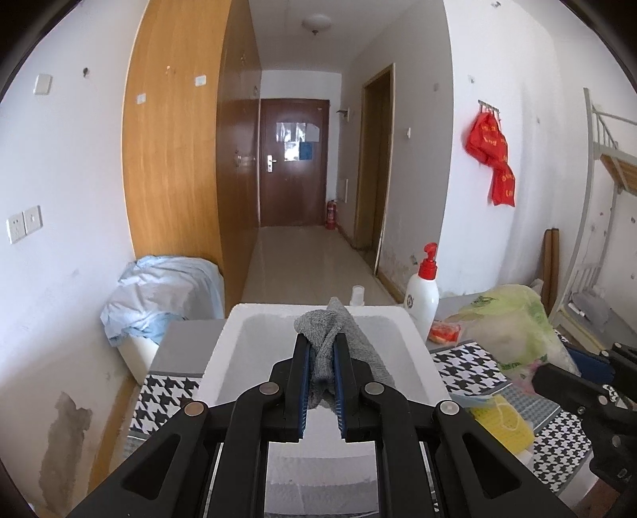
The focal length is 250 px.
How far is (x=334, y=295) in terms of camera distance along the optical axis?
202.6 centimetres

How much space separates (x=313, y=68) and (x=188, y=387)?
4029mm

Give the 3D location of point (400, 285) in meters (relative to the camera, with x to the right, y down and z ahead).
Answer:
(0.646, 0.064, 1.911)

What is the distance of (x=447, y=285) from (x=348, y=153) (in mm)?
2235

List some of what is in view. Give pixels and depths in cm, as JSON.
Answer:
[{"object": "white foam box", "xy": [227, 351], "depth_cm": 18.2}, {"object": "grey knitted sock", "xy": [337, 328], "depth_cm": 11.8}]

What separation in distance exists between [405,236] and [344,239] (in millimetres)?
1593

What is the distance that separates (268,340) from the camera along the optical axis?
9.46 inches

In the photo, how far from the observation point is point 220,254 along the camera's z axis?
1298 mm

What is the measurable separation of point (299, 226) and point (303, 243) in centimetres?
81.4

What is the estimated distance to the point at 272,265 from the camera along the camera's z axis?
2.483 meters

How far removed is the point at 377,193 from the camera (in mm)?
2612

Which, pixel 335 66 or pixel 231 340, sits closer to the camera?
pixel 231 340

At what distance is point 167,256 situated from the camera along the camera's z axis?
1226mm

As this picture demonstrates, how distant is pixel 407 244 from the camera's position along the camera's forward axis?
1.750 metres

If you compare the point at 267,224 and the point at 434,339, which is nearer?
the point at 434,339

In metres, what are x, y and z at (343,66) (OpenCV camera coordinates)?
(0.334, -3.010, 2.526)

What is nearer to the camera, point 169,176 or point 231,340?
point 231,340

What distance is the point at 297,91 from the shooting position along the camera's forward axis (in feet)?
9.450
